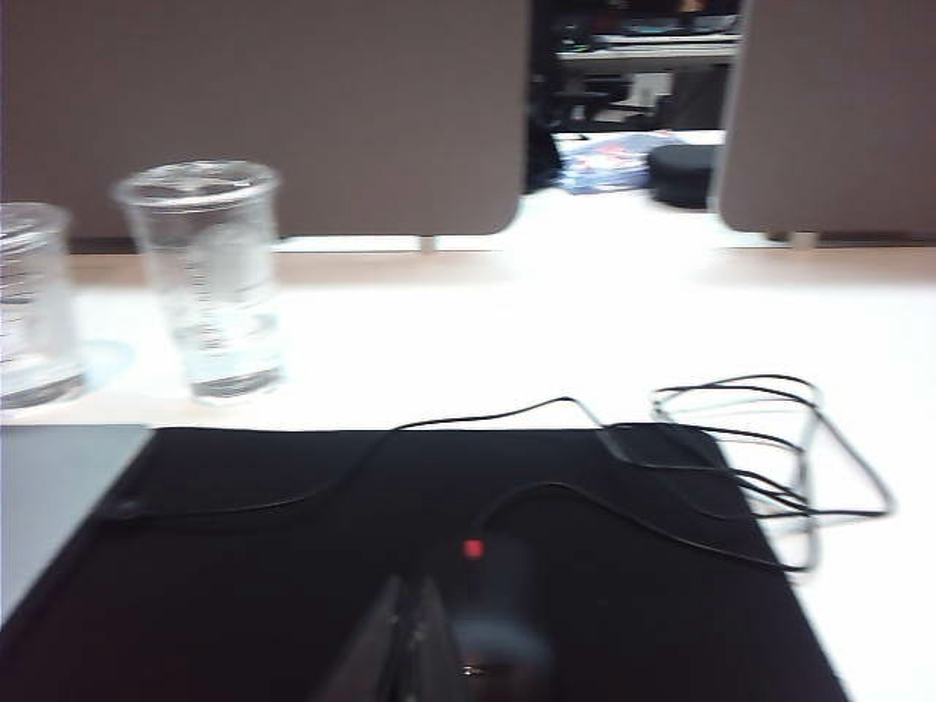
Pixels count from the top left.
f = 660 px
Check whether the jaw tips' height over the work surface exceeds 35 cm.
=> No.
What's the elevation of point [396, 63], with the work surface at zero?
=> 19.0 cm.
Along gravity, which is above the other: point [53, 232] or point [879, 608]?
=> Point [53, 232].
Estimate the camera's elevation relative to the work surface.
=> 23.8 cm.
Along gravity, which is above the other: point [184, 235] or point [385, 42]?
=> Point [385, 42].
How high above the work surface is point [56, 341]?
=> 4.5 cm.
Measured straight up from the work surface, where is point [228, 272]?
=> 9.5 cm.
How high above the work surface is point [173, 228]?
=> 12.5 cm.
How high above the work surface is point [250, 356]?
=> 3.4 cm.
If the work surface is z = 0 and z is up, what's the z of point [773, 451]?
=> 0.0 cm.
